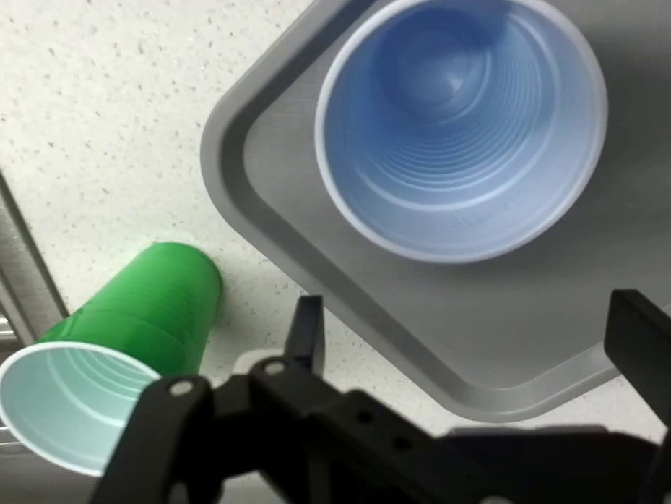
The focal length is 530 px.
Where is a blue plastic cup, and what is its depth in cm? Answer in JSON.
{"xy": [459, 132], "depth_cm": 26.9}
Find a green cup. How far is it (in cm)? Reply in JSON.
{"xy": [71, 382], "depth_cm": 29.0}
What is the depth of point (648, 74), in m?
0.270
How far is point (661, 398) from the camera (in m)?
0.131
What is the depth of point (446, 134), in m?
0.275
